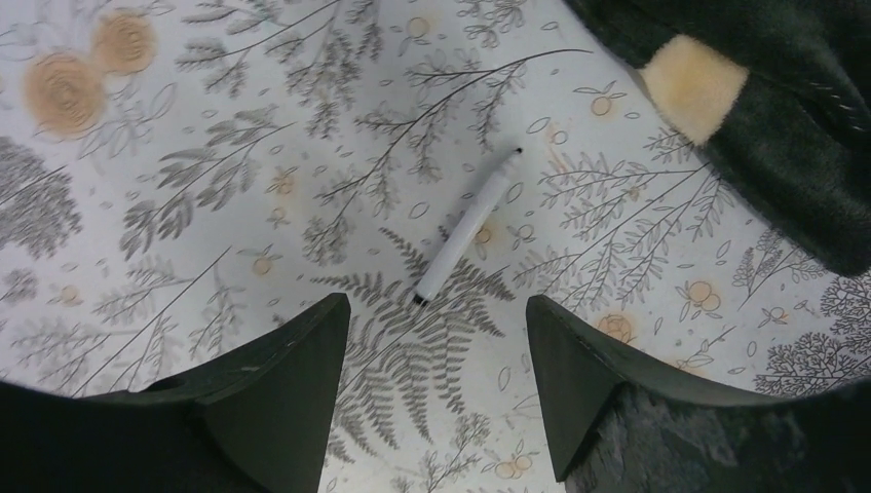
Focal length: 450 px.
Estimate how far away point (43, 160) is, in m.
0.221
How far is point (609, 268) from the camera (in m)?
0.207
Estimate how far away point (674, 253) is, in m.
0.204
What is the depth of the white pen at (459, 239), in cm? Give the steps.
Physical size ≈ 8.5 cm
Edge pixels: (417, 303), (520, 149)
Size in pixels = √((520 - 417)² + (303 - 149)²) = 185 px
Depth = focal length × physical size / size in pixels = 450 × 8.5 / 185 = 20.7 cm
